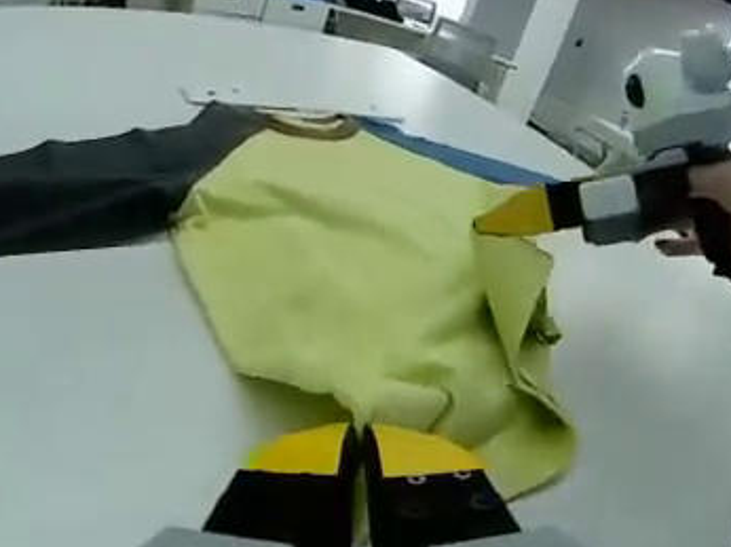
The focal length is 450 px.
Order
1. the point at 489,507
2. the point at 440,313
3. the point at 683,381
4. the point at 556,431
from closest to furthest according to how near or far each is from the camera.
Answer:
the point at 489,507 < the point at 556,431 < the point at 440,313 < the point at 683,381

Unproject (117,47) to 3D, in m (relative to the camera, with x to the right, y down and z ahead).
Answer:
(-0.348, -0.310, 0.494)

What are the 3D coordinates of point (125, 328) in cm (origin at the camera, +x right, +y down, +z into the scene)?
(-10.7, 2.6, 17.8)

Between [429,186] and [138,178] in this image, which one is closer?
[138,178]

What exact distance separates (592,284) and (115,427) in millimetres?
379

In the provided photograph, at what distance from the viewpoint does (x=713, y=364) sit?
1.091 feet

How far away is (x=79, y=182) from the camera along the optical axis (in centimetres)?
22.7

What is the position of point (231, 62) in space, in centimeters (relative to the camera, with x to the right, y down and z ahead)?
(-18.9, -29.6, 55.9)

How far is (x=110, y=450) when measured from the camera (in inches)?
5.25

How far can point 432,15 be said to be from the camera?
386.2cm

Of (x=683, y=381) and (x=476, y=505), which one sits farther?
(x=683, y=381)

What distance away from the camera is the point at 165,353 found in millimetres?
177

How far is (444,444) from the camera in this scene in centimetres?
10.2

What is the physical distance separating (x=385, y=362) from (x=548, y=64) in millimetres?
4679

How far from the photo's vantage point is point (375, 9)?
2481 millimetres

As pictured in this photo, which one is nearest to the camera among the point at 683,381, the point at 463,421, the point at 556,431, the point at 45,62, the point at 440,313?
the point at 463,421

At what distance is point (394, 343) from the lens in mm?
213

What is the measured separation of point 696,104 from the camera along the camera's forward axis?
0.579 feet

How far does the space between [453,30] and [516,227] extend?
2900 mm

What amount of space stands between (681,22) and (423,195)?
16.549 feet

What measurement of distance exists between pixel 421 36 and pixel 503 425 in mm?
3048

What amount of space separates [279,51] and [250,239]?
1.914 ft

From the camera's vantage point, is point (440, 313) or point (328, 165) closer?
point (440, 313)
